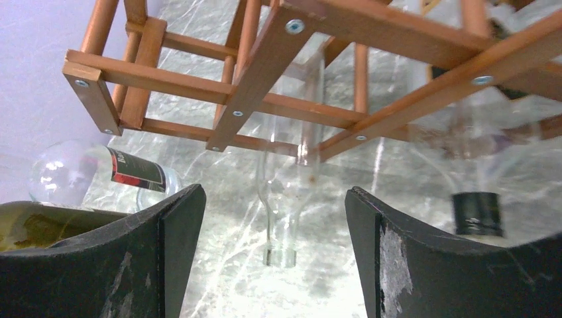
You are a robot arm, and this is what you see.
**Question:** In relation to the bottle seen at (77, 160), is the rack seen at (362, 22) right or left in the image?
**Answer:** Right.

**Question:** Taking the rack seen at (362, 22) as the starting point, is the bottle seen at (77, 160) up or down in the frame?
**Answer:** Down.

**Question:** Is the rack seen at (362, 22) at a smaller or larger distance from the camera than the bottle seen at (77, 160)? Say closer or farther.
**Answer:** Closer.

